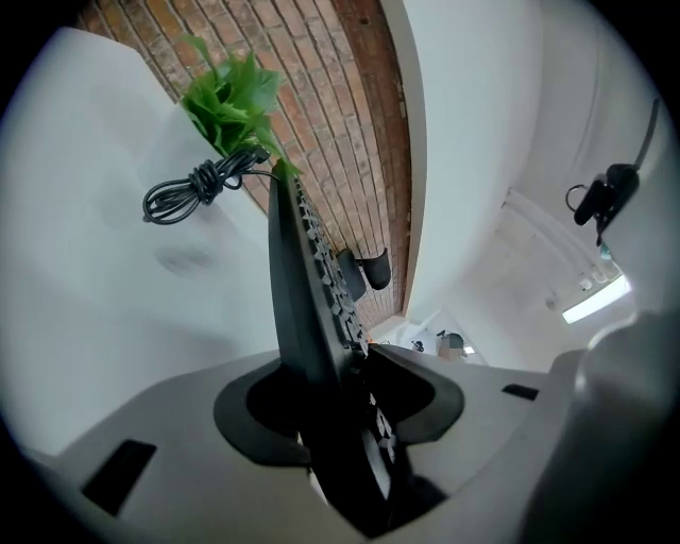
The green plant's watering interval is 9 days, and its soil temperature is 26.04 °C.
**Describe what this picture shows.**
A wide-angle, tilted view shows a gripper holding a black keyboard with a bundled cable, near a green leafy plant and a brick wall in a white-walled room.

**Of the keyboard seen at <304, 276> and the point at <352, 148>, which lies nearer to the camera?**
keyboard seen at <304, 276>

**distance from the keyboard seen at <304, 276> to the point at <417, 136>? (in cm)**
72.9

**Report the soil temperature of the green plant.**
The soil temperature of the green plant is 26.04 °C.

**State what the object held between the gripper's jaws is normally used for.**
It is normally used for typing text and commands into a computer.

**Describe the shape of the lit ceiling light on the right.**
It is a long, narrow rectangle.

